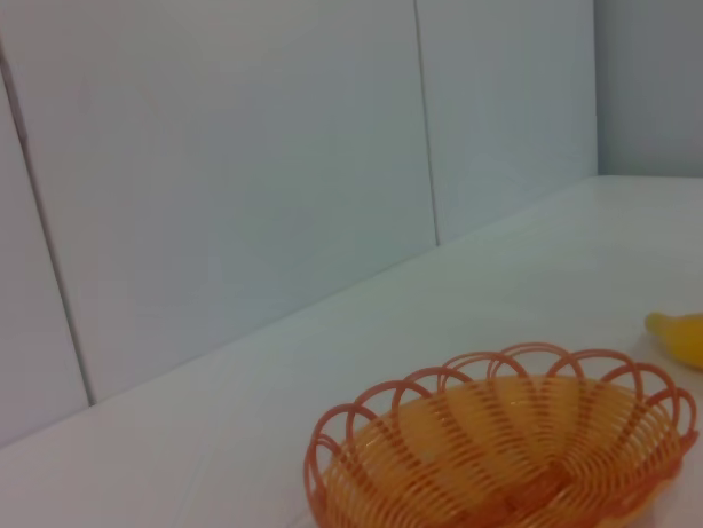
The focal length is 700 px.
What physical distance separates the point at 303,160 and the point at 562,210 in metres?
0.36

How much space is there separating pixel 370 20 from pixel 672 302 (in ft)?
1.08

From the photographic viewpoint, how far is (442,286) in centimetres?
61.0

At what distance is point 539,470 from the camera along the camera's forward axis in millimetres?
326

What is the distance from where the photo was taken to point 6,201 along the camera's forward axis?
0.41 meters

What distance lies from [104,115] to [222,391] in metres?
0.20

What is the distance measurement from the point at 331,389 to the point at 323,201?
195 millimetres

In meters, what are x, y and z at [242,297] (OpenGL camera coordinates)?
(-0.086, -0.026, -0.549)

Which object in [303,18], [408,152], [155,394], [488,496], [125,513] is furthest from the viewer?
[408,152]

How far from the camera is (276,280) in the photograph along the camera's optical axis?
57.2 cm

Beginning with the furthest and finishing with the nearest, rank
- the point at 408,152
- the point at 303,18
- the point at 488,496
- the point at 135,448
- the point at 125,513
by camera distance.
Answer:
the point at 408,152
the point at 303,18
the point at 135,448
the point at 125,513
the point at 488,496

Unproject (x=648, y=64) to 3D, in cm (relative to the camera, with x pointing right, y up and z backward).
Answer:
(35.9, 24.1, -85.4)

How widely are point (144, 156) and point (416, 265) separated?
0.984 feet

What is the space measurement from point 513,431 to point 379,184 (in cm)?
34.1

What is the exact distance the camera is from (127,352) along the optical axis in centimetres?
48.6

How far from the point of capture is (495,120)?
0.75m

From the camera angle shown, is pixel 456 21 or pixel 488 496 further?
pixel 456 21

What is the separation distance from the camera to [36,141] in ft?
1.37

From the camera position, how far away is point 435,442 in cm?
33.4

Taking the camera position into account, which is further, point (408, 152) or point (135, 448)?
point (408, 152)

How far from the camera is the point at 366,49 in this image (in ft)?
1.96

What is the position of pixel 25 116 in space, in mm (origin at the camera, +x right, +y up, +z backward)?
(-190, 86, -410)

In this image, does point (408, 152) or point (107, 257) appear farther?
point (408, 152)
